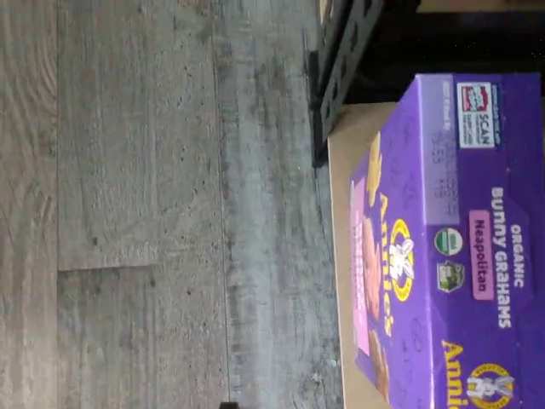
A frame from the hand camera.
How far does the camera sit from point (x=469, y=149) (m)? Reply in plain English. It's 0.188 m away.
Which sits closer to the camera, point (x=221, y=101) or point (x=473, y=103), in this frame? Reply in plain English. I'd say point (x=473, y=103).
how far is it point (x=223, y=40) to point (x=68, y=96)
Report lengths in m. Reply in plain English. ~0.150 m
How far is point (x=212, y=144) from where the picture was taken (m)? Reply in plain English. About 0.466 m from the camera.
